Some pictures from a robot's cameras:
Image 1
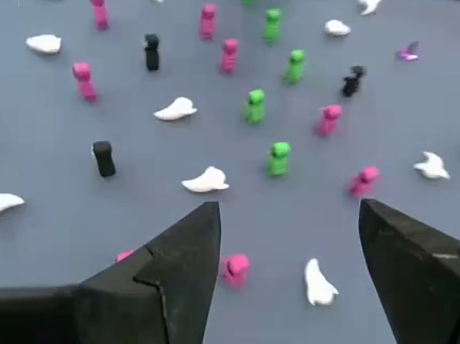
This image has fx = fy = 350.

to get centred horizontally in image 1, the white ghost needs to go left.
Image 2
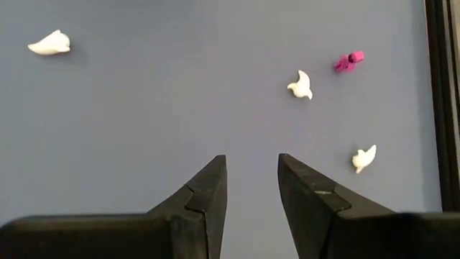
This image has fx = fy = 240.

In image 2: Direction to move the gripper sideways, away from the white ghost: right.
